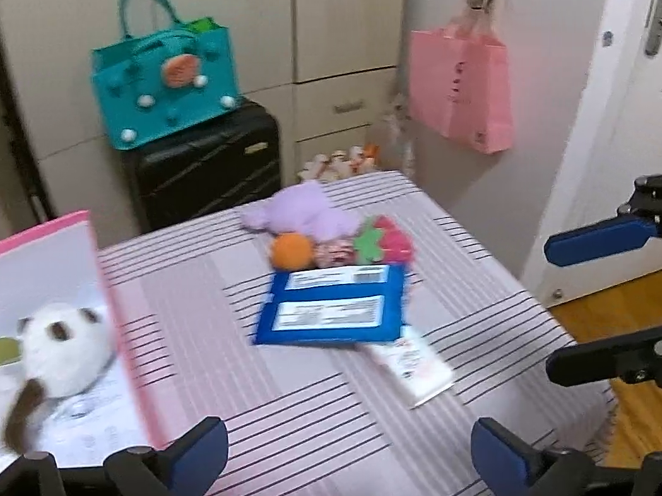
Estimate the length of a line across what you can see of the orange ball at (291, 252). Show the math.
Actual size ≈ 4.3 cm
Edges: (270, 252), (315, 252)
Apparent size = 315 - 270 = 45 px
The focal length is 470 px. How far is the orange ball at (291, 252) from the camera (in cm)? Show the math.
Depth = focal length * actual size / apparent size = 470 * 4.3 / 45 = 44.9 cm
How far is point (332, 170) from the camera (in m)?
1.38
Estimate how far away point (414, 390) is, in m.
0.35
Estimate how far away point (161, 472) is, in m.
0.10
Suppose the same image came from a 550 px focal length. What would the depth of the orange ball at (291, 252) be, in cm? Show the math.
Depth = focal length * actual size / apparent size = 550 * 4.3 / 45 = 52.6 cm
